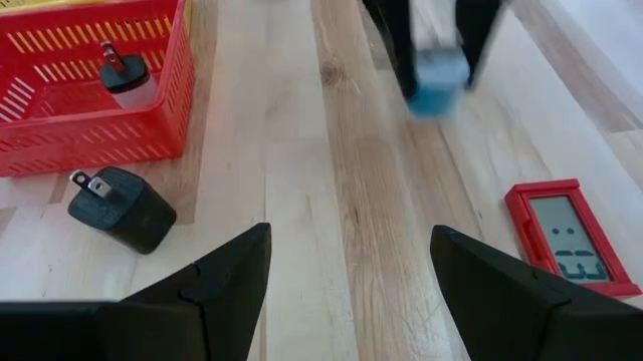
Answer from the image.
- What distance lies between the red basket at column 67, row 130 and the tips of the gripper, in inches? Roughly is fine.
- around 7in
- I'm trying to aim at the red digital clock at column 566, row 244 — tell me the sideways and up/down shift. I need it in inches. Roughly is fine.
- right: 4in and down: 1in
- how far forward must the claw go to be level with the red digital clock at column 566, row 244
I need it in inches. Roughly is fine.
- around 2in
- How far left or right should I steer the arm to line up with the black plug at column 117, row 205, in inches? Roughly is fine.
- left: 4in
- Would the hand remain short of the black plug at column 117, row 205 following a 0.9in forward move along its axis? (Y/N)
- Y
